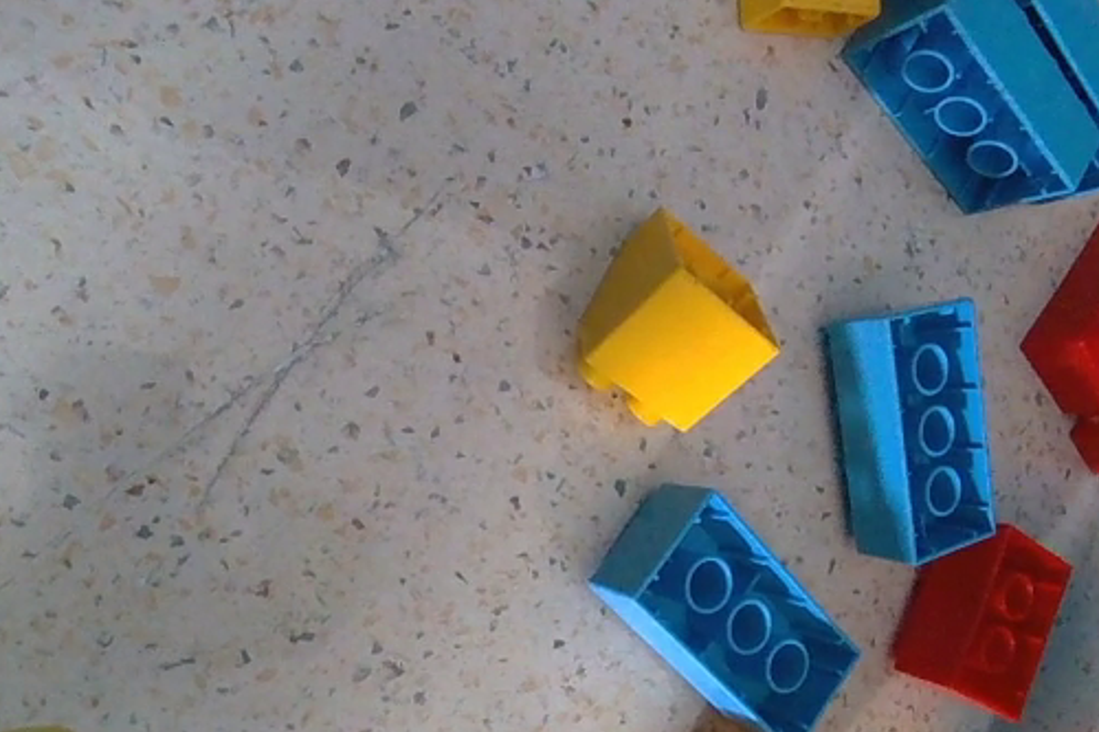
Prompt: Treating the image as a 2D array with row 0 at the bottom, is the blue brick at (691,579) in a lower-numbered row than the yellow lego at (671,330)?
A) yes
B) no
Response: A) yes

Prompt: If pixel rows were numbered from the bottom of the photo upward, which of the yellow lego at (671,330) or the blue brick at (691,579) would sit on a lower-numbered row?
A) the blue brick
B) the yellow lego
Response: A) the blue brick

